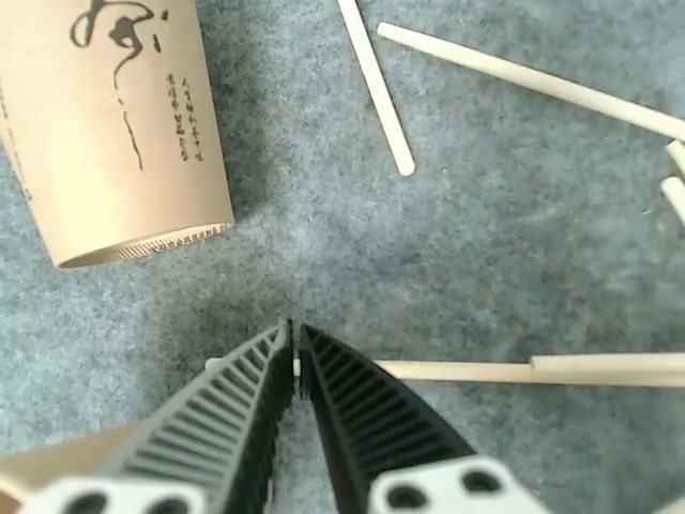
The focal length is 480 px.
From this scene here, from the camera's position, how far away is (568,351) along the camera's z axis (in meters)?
0.144

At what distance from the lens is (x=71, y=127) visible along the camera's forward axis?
0.367ft

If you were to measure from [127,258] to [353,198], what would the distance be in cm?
7.9

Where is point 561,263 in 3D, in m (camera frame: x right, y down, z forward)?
(0.066, 0.002, 0.145)

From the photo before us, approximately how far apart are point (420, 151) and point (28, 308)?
0.143 m

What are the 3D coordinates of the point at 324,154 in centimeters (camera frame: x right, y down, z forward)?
(-0.5, -3.3, 15.6)

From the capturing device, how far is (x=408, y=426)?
89 millimetres

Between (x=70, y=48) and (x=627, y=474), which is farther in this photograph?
(x=627, y=474)

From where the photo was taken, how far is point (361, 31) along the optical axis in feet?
0.507

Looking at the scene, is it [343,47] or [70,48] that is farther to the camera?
[343,47]

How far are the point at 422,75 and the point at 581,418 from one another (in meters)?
0.115

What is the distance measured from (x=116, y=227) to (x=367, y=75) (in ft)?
0.292

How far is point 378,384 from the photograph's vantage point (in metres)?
0.101

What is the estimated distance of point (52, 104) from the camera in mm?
112

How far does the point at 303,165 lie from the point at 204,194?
0.041 m

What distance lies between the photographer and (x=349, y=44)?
0.516ft

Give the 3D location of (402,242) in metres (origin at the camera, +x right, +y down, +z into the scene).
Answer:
(0.020, -0.005, 0.152)

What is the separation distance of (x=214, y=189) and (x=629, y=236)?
0.121m

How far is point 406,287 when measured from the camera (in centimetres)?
15.1

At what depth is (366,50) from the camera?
0.154m
